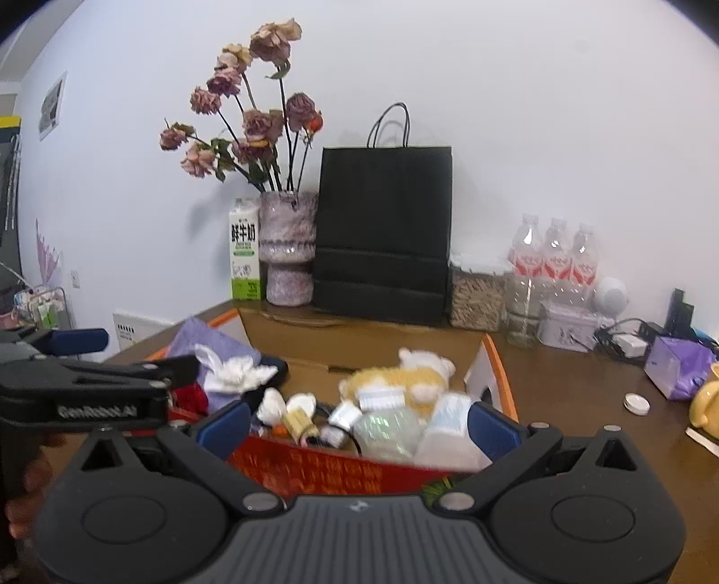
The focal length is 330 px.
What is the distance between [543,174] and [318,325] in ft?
1.771

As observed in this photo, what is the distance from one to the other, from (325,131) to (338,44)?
236 mm

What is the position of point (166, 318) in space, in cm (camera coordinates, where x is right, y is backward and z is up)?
(-66.4, -101.1, 2.0)

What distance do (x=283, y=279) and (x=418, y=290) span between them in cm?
28.3

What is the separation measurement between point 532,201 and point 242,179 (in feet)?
2.267

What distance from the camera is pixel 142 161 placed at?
848mm

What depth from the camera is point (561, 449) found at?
76 millimetres

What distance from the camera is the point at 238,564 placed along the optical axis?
3.8 cm

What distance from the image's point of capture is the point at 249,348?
383 mm

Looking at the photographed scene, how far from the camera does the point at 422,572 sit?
3.8 centimetres

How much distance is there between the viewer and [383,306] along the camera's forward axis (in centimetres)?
63.1

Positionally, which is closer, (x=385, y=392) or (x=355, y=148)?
(x=385, y=392)

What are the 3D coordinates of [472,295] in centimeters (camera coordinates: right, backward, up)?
(20.2, -58.1, 5.2)

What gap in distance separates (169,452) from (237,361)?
265 millimetres

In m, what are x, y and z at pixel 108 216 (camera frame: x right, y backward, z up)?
(-0.983, -0.976, 0.421)

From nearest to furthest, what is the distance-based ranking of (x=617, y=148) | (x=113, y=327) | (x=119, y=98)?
(x=617, y=148) < (x=119, y=98) < (x=113, y=327)

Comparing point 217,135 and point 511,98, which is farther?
point 217,135

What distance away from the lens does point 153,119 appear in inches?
30.91

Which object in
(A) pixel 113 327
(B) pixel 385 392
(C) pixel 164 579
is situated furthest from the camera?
(A) pixel 113 327

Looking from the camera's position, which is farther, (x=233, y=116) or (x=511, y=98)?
(x=233, y=116)

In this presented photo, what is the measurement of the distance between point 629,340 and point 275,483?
65.4cm

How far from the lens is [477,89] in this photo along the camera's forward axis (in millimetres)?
535

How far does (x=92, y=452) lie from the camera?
0.060m
